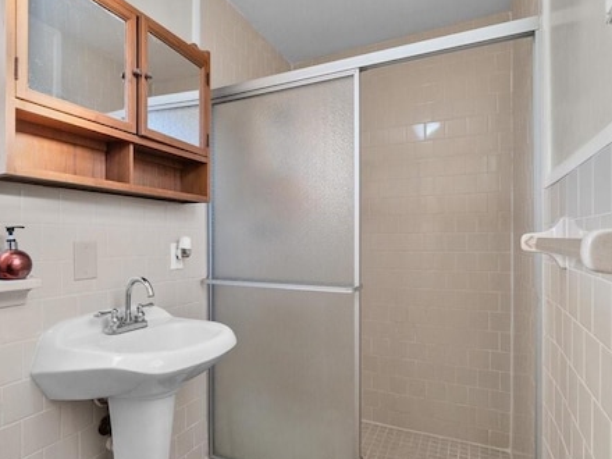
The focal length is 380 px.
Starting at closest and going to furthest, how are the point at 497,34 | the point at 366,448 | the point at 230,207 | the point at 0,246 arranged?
the point at 0,246 < the point at 497,34 < the point at 230,207 < the point at 366,448

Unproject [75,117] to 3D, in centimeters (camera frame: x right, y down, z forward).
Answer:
(-69, -34, 111)

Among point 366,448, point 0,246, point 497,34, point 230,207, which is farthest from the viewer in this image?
point 366,448

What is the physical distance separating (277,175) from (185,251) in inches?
21.6

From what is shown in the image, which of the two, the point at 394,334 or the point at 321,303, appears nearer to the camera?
the point at 321,303

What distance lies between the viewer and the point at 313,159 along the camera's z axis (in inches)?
64.6

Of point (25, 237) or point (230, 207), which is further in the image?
point (230, 207)

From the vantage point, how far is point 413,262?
2499mm

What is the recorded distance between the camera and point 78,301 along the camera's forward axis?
1.28m

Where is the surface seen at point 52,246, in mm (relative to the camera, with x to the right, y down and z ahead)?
(-833, 58, 1199)

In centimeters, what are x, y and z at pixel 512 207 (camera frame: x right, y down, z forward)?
(118, -12, 224)

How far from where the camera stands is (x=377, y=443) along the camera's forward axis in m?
2.32

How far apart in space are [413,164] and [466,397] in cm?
148

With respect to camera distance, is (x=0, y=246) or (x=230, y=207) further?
(x=230, y=207)

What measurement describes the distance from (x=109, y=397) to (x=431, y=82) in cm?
244

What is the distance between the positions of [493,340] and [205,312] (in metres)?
1.69

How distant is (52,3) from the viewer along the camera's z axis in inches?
43.6

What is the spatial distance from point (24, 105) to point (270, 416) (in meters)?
1.51

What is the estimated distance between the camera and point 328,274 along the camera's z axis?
5.24ft

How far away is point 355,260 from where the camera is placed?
155 centimetres

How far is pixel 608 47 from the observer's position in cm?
65

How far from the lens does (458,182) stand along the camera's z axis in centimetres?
239

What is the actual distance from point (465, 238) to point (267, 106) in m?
1.45
